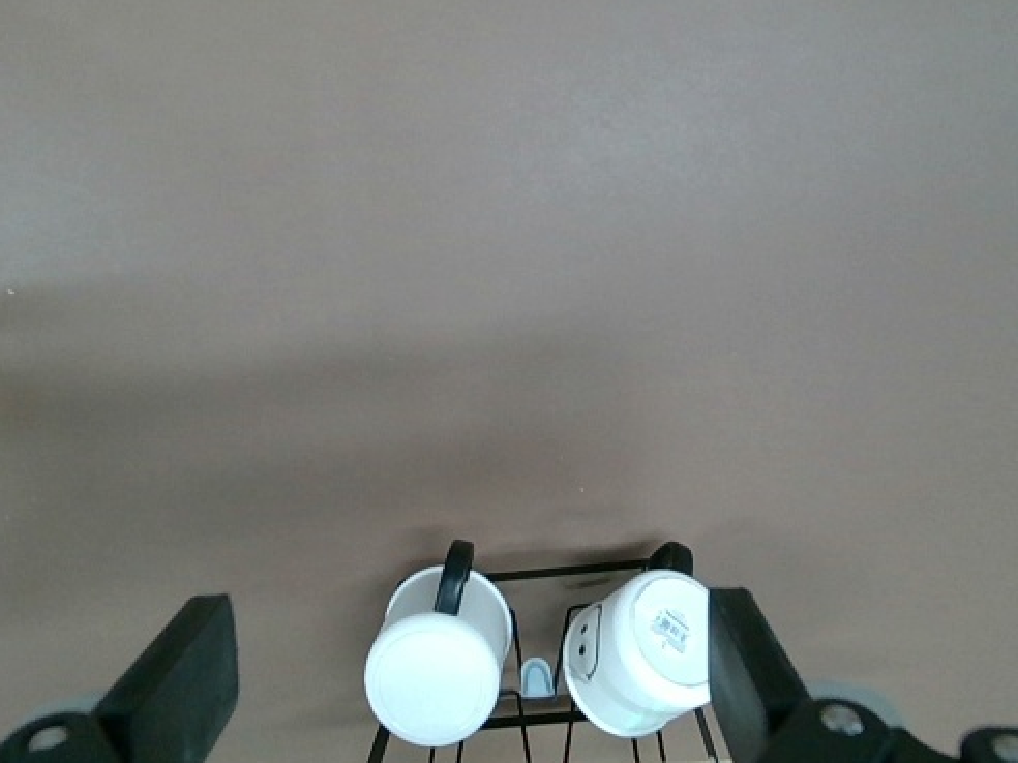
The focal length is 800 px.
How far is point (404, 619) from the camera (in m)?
0.517
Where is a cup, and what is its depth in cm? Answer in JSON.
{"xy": [441, 646], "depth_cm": 50.5}
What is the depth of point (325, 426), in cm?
63.4
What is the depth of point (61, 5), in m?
0.597
